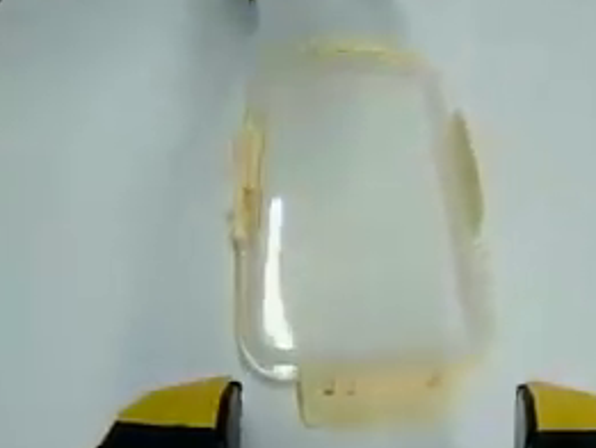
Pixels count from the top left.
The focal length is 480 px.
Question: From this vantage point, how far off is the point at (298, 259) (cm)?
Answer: Maybe 21.4 cm.

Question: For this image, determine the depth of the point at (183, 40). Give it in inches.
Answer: Depth: 10.7 in.

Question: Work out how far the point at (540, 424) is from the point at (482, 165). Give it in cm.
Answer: Somewhere around 18.1 cm.

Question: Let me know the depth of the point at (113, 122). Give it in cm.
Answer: Depth: 24.1 cm.

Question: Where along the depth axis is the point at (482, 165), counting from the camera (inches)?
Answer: Roughly 9.6 in from the viewpoint.

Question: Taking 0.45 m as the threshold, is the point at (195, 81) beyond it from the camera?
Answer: no

